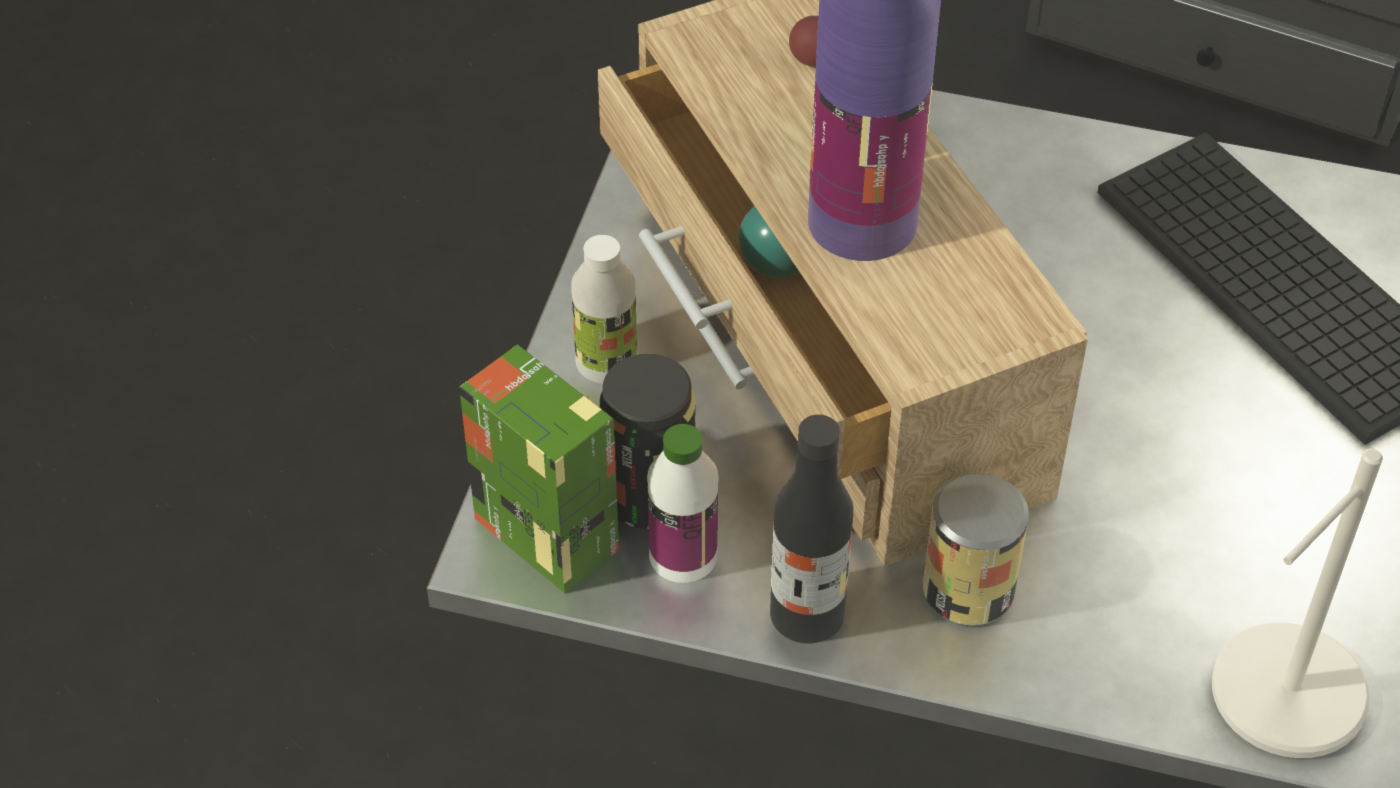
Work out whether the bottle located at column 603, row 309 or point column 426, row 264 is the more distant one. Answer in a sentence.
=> Point column 426, row 264 is more distant.
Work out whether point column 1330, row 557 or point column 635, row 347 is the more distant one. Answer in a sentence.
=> Point column 635, row 347 is more distant.
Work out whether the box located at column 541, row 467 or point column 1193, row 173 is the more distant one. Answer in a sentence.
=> Point column 1193, row 173 is more distant.
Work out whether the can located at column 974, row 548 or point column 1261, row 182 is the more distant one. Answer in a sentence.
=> Point column 1261, row 182 is more distant.
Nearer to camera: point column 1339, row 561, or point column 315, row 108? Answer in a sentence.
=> Point column 1339, row 561 is closer.
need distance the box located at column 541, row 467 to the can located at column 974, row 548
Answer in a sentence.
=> I'd say 0.34 metres.
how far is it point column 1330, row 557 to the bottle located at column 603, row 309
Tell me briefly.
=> ~0.63 metres
